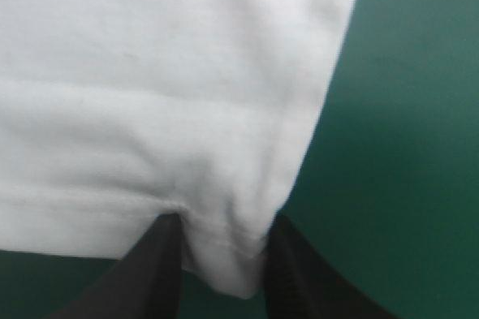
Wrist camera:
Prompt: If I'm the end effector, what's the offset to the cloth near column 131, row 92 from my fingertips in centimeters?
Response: Left: 2.5 centimetres, up: 4.7 centimetres, forward: 0.2 centimetres

